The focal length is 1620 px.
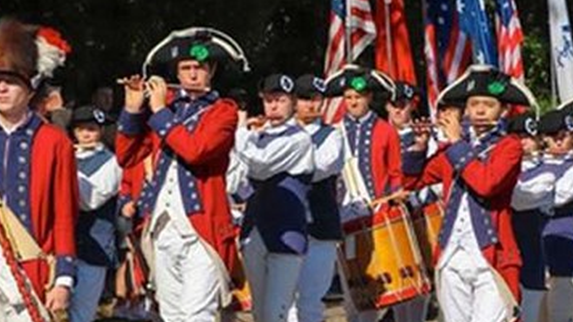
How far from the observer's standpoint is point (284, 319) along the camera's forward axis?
10402mm

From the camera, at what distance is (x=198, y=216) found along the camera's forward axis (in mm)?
9202

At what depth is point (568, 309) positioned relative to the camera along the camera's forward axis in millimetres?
10866

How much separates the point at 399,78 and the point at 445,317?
35.2 feet

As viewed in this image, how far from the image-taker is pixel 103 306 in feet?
57.1

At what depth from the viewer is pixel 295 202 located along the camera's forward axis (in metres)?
10.6

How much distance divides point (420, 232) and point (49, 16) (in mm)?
7518

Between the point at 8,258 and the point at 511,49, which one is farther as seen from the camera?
the point at 511,49

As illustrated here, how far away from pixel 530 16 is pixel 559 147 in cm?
1962

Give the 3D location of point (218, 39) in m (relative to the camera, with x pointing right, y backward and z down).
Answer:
(-0.40, -9.43, -0.70)

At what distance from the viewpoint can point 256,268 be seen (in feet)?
35.0

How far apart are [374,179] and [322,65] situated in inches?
497

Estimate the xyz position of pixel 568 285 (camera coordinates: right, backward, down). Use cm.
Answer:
(190, -1090, 84)

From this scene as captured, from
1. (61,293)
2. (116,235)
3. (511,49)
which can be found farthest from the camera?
(511,49)

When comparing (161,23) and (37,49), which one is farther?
(161,23)

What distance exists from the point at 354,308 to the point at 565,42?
25.3 feet

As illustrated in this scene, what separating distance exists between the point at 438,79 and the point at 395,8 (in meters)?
2.14

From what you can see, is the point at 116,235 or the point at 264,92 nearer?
the point at 264,92

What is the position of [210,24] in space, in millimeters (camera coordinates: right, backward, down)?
(-967, -20559, -1721)

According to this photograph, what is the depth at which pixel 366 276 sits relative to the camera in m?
11.8

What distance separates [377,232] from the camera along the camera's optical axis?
11.8 metres

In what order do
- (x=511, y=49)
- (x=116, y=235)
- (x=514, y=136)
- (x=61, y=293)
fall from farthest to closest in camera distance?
(x=511, y=49)
(x=116, y=235)
(x=514, y=136)
(x=61, y=293)

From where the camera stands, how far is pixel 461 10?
63.6 feet
